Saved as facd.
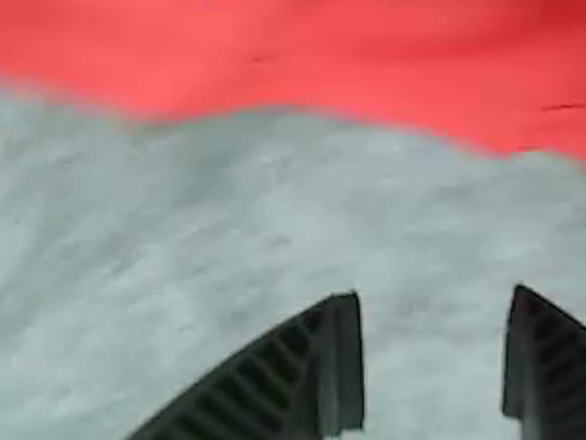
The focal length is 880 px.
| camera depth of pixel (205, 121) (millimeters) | 223 |
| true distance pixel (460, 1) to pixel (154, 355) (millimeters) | 126 |
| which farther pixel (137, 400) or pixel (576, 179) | pixel (137, 400) |
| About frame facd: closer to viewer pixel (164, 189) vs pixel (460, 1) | pixel (460, 1) |
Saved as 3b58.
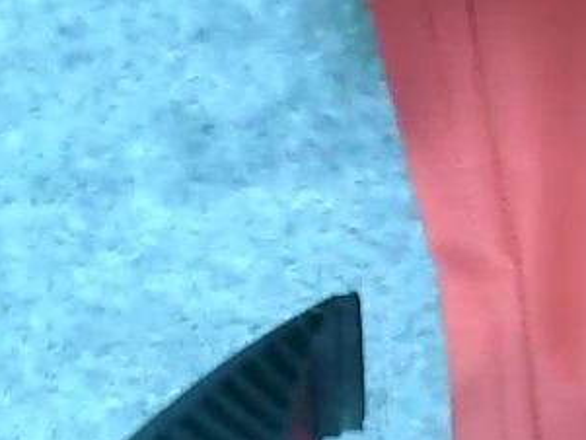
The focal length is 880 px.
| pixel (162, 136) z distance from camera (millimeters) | 170 |
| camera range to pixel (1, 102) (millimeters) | 172 |
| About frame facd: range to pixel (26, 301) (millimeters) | 252 |
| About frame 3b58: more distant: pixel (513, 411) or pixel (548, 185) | pixel (513, 411) |
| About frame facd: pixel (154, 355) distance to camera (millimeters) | 250 |
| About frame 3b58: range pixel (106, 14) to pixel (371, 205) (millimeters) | 59 |
